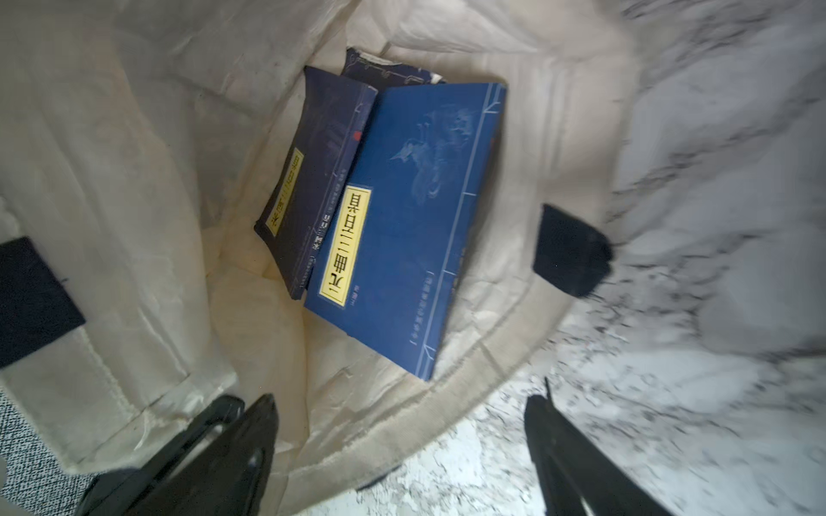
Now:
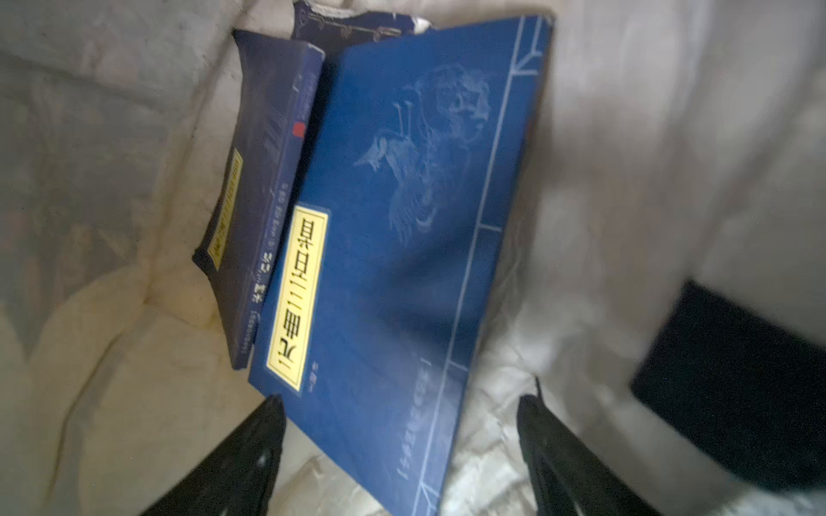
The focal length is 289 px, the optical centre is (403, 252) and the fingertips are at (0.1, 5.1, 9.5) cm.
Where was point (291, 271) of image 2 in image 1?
[341, 228]
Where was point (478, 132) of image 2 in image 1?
[465, 142]
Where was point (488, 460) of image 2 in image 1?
[464, 333]
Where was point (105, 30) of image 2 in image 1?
[237, 67]
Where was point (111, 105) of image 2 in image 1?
[227, 112]
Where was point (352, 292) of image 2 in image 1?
[384, 237]
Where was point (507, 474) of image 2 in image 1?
[475, 336]
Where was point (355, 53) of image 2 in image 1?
[393, 92]
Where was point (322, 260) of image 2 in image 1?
[365, 219]
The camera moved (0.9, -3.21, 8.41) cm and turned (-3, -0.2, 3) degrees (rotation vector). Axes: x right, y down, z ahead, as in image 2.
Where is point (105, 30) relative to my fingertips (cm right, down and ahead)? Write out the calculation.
Match in image 1: (237, 67)
Lens distortion: small
Without the rotation = (237, 67) rotated by (3, 0.2, -3) degrees = (222, 55)
Parallax in x = 222 − 105 = 117 px
Pixels from centre = 222 − 403 = -181 px
Depth = (focal length × move right − pixels from centre × move ahead) / parallax = (289 × 0.9 − (-181) × 8.41) / 117 = (260.1 − (-1522.21)) / 117 = 1782.31 / 117 = 15.2 cm
Right of the camera ≈ -15.7 cm
Down from the camera ≈ -10.9 cm
Offset = (right, down, depth) − fingertips = (-15.7, -10.9, 15.2) − (0.1, 5.1, 9.5) = (-15.8, -16.0, 5.7) cm
Is that point where the fingertips would close? no
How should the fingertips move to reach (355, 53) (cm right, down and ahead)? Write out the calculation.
Match in image 1: (393, 92)
Lens distortion: small
Without the rotation = (393, 92) rotated by (3, 0.2, -3) degrees = (385, 72)
Parallax in x = 385 − 355 = 30 px
Pixels from centre = 385 − 403 = -18 px
Depth = (focal length × move right − pixels from centre × move ahead) / parallax = (289 × 0.9 − (-18) × 8.41) / 30 = (260.1 − (-151.38)) / 30 = 411.48 / 30 = 13.7 cm
Right of the camera ≈ -2.3 cm
Down from the camera ≈ -8.8 cm
Offset = (right, down, depth) − fingertips = (-2.3, -8.8, 13.7) − (0.1, 5.1, 9.5) = (-2.4, -13.9, 4.2) cm
Is that point where the fingertips would close? no
